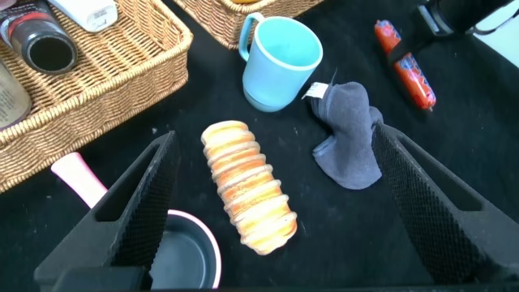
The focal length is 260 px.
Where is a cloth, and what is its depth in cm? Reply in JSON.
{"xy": [343, 154], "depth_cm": 32.7}
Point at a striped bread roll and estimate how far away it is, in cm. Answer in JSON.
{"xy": [256, 208], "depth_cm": 25.1}
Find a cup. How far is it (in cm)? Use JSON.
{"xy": [276, 74], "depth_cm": 28.5}
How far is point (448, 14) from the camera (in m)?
0.336
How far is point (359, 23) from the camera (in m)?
0.507
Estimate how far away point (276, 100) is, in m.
0.327
